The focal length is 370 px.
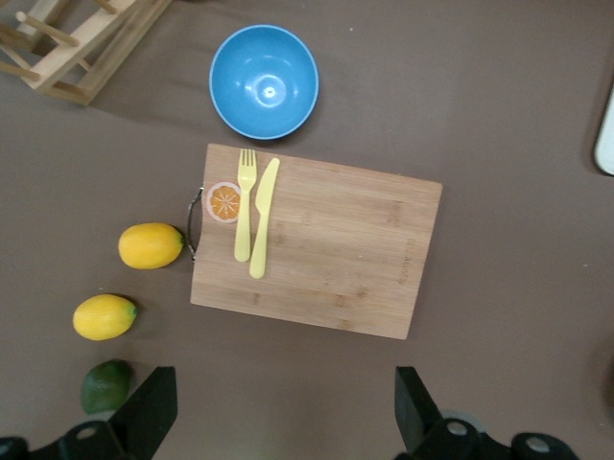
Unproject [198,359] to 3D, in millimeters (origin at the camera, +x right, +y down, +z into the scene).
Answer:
(-176, 197, 581)

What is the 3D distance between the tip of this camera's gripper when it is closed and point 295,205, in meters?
0.37

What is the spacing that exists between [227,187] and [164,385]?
1.318ft

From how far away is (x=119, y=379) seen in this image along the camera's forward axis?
54.9cm

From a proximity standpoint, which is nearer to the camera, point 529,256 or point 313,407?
point 529,256

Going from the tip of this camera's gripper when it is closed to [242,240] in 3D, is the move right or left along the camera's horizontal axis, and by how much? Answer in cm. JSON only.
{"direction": "left", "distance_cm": 8.6}

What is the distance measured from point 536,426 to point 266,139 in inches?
24.28

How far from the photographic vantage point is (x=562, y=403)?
1.927 feet

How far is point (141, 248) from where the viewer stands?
1.615 ft

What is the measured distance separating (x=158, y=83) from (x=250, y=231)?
0.24 m

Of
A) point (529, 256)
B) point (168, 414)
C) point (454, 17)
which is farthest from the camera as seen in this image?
point (529, 256)

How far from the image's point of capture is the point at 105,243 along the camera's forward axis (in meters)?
0.55

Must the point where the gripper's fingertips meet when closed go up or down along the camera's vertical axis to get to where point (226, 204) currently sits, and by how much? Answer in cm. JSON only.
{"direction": "up", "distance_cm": 10.4}

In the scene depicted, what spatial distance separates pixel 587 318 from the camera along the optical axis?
56.1cm

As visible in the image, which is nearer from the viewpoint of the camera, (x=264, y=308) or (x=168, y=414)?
(x=168, y=414)

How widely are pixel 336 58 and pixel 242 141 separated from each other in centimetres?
16.9

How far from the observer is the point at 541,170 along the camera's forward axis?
0.52 m

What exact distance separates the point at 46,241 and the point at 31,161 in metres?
0.12

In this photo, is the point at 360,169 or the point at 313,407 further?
the point at 313,407

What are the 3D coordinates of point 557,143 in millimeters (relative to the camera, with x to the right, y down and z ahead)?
(346, -127, 515)

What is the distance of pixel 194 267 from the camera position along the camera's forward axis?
1.785 feet

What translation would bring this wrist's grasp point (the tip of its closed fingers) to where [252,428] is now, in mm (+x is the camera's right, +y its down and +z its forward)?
(-83, 256, 439)

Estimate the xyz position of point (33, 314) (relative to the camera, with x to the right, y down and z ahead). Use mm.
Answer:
(-430, 125, 571)

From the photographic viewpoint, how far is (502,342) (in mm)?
570

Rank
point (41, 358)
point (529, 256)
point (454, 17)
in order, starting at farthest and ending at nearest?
point (41, 358) → point (529, 256) → point (454, 17)

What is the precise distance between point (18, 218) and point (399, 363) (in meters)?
0.61

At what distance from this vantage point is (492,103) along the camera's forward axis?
50.6 centimetres
